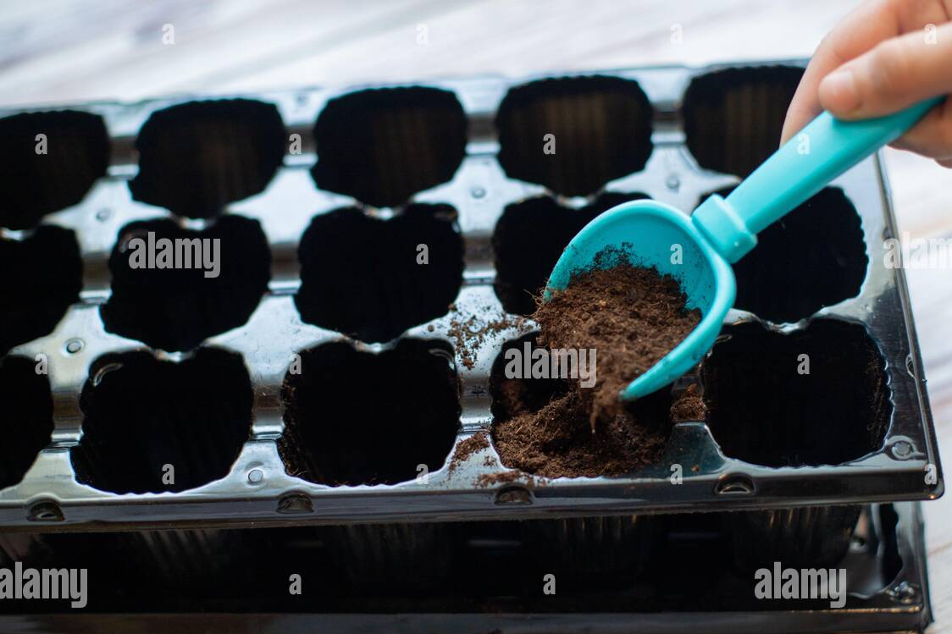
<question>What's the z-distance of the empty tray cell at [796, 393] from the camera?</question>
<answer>40.5 cm</answer>
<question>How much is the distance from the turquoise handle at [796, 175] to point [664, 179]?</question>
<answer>7.9 cm</answer>
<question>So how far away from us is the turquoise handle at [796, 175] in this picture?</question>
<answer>33.9 cm</answer>
